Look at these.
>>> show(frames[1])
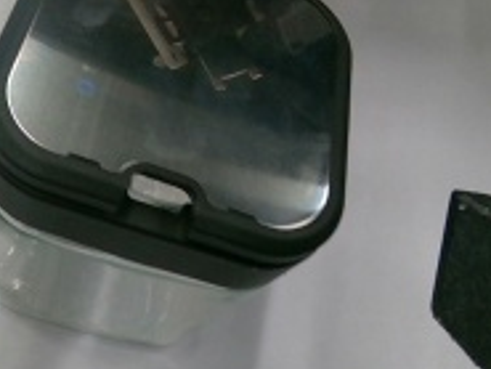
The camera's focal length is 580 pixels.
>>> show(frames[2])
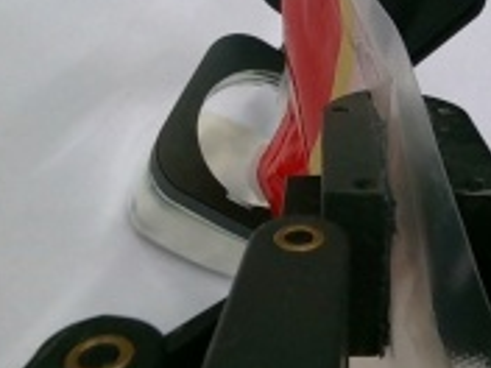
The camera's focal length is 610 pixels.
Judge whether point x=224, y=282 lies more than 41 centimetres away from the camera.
No.
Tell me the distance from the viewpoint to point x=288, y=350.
6.0 centimetres.
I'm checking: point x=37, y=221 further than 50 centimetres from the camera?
No.
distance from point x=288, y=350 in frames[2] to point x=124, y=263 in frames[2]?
23.4 centimetres.
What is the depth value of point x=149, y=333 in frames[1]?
16.9 centimetres.
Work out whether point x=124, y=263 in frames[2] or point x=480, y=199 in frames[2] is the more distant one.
Point x=124, y=263 in frames[2].
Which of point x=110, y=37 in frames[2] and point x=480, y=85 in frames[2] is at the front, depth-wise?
Point x=110, y=37 in frames[2].
